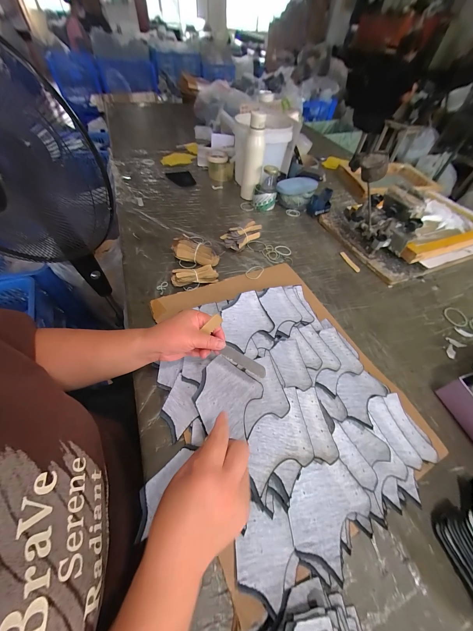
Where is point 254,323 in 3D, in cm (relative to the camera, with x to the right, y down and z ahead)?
(3.6, 1.7, 43.9)

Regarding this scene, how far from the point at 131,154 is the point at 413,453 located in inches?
55.34

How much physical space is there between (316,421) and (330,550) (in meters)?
0.14

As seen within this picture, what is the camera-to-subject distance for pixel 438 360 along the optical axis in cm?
45.3

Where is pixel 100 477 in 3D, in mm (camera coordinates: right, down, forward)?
(-145, 172, 234)

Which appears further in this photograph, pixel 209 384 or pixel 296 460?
pixel 209 384

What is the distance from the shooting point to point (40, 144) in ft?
1.44

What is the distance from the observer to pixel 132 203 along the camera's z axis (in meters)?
0.73

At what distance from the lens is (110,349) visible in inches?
12.54

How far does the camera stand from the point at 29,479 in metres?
0.18

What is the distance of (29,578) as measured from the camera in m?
0.15

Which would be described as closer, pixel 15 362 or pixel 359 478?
pixel 15 362

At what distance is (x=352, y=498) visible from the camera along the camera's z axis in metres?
0.28

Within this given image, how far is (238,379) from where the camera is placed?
36.8 centimetres

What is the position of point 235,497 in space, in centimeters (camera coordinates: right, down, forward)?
(-0.1, 16.6, 20.2)

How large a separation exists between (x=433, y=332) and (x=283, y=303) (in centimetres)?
34.8

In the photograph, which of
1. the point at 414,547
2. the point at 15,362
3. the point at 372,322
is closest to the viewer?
the point at 15,362

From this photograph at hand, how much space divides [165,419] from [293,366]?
0.753 feet

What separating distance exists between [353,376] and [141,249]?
57.9cm

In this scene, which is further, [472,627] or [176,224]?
[176,224]

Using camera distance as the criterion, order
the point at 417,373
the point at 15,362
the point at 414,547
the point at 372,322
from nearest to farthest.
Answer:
the point at 15,362 < the point at 414,547 < the point at 417,373 < the point at 372,322

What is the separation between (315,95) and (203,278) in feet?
6.81

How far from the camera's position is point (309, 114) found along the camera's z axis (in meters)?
1.74
